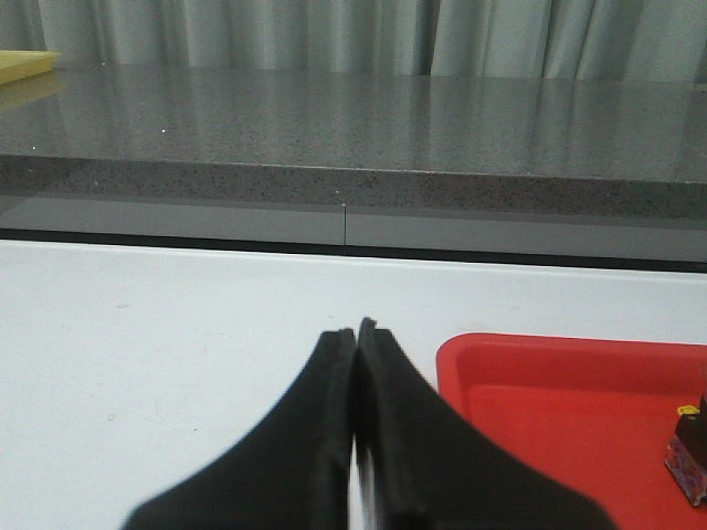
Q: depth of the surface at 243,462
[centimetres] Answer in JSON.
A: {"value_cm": 7.0}
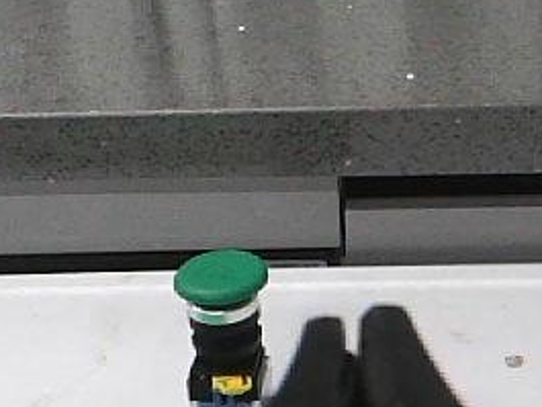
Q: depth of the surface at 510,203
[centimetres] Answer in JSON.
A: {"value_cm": 55.5}
